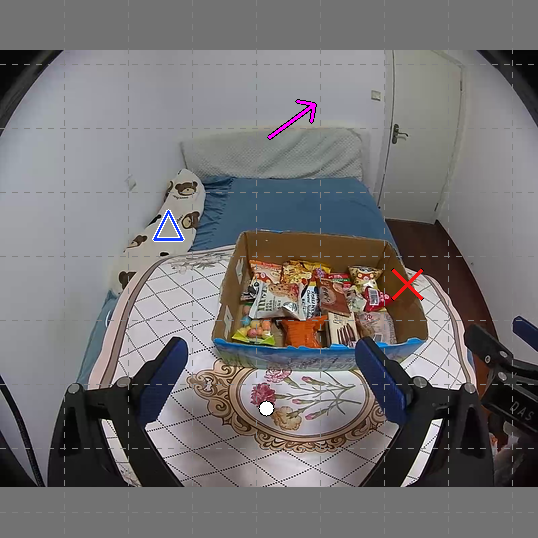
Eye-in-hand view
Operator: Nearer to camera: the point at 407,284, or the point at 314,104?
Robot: The point at 407,284.
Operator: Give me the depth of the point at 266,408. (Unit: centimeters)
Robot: About 29.7 cm.
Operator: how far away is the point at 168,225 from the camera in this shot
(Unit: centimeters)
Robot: About 113.6 cm.
